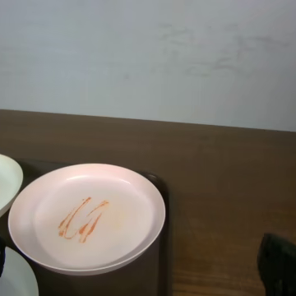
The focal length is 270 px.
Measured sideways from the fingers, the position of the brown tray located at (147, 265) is 1.8 centimeters to the right.
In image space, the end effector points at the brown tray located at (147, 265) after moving down.
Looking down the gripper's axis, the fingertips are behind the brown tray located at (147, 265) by 13.2 centimeters.
